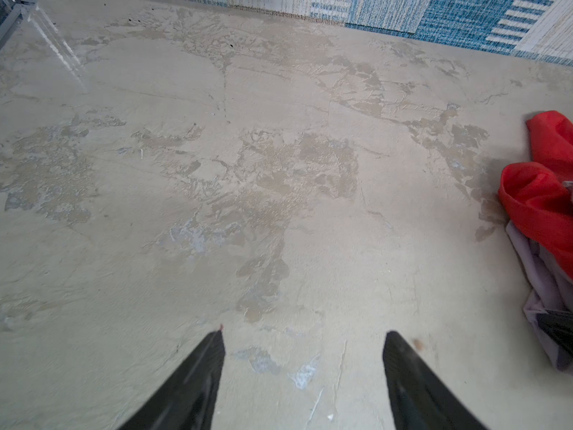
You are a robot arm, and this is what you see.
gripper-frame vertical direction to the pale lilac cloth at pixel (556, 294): down
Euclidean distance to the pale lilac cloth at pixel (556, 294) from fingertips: 31.6 cm
